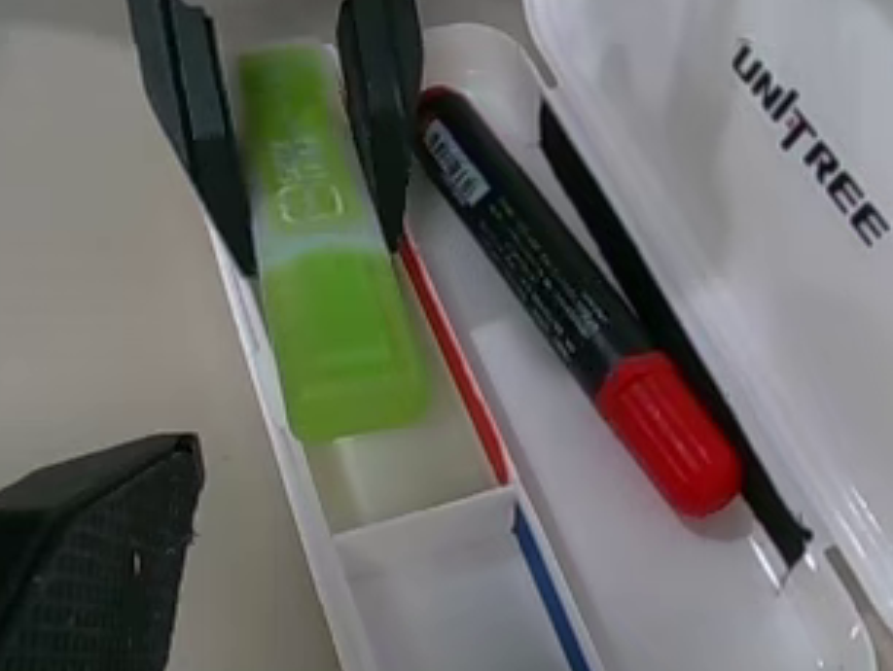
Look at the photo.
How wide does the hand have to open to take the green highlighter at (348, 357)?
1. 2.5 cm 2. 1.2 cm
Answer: 1
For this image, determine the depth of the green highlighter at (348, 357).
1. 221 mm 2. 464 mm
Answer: 1
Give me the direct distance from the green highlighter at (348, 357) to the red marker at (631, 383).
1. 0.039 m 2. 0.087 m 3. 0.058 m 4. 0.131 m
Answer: 3
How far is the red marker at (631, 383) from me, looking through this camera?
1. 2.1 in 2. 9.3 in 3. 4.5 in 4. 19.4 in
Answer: 2
